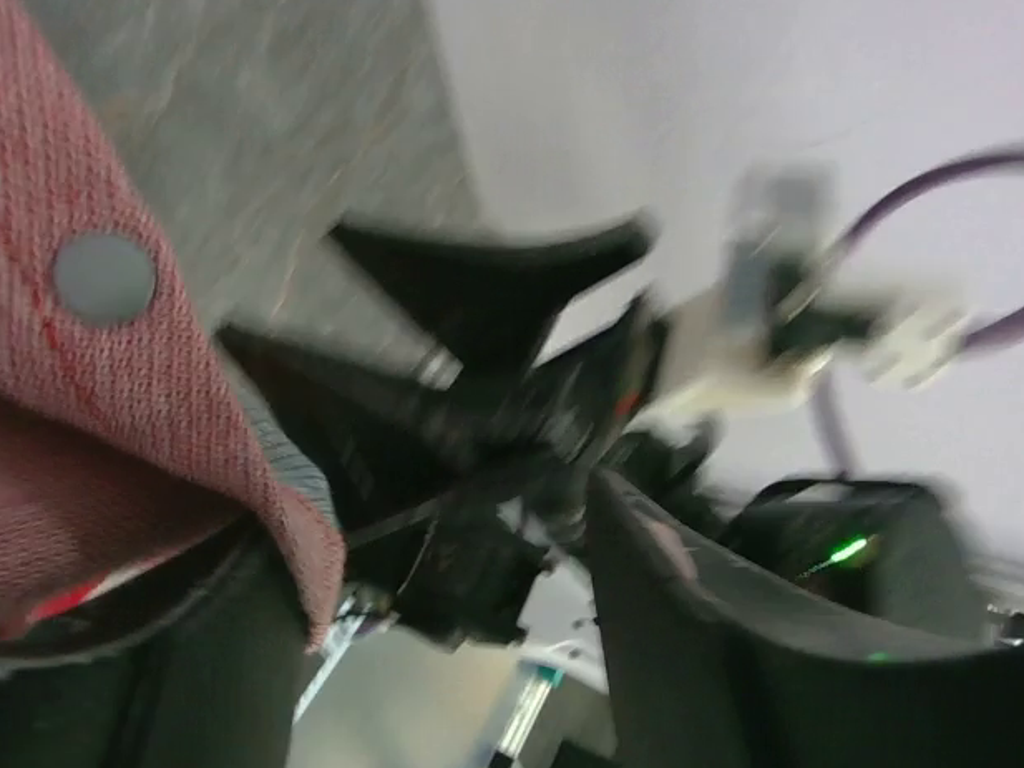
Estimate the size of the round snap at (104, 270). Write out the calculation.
Actual size ≈ 1.3 cm
Endpoints: (104, 233), (104, 327)
Apparent size = 327 - 233 = 94 px
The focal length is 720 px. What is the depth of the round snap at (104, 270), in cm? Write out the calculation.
Depth = focal length · actual size / apparent size = 720 · 1.3 / 94 = 10.0 cm
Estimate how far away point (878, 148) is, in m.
0.467
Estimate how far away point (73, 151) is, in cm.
9.4
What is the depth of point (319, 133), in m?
0.439
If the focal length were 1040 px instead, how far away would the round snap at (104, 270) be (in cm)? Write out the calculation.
Depth = focal length · actual size / apparent size = 1040 · 1.3 / 94 = 14.4 cm
